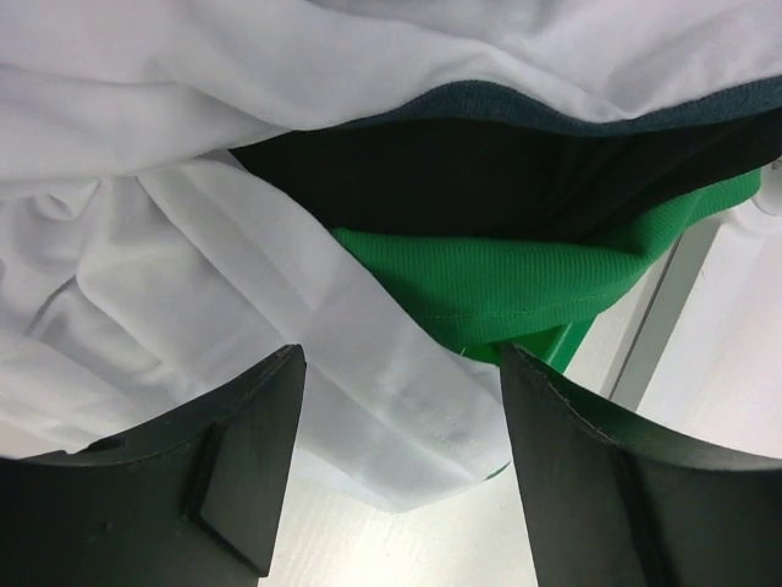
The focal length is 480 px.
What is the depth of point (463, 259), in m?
0.155
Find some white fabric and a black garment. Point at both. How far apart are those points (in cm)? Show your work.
White fabric: pixel (153, 284), depth ≈ 15.0 cm
Black garment: pixel (446, 176), depth ≈ 14.8 cm
Gap in the image plane ≈ 9.8 cm
Depth gap = 15.0 − 14.8 = 0.2 cm
Straight-line distance = √(gap in the image plane² + depth gap²) = √(9.8² + 0.2²) = 9.8 cm
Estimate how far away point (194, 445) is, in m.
0.074
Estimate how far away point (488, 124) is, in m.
0.144
